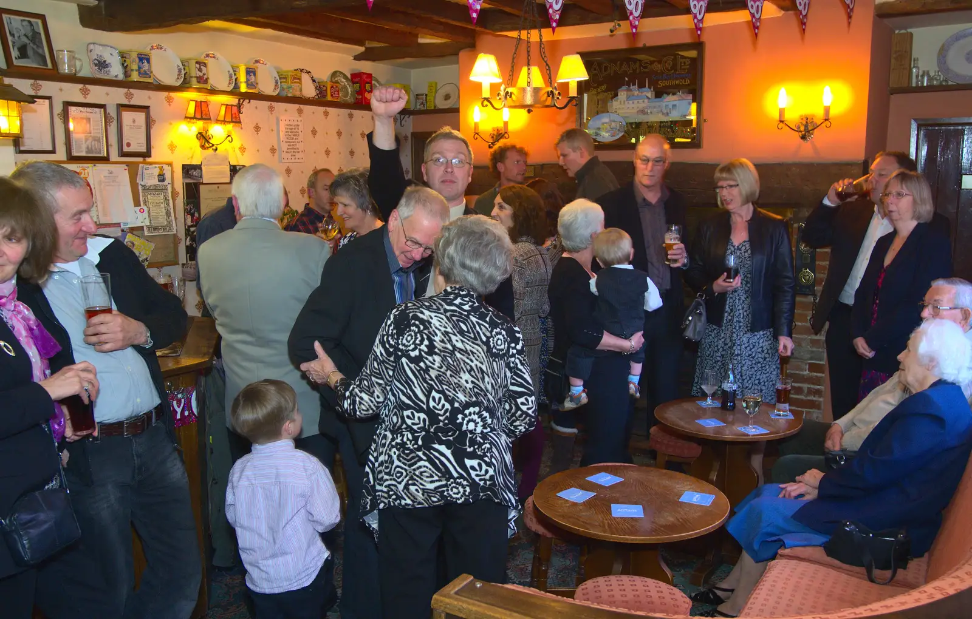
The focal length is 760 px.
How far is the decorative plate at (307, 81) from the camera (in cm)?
793.0
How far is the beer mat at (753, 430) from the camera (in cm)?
356.1
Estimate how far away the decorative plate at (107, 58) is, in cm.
600.0
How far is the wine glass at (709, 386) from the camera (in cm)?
417.6
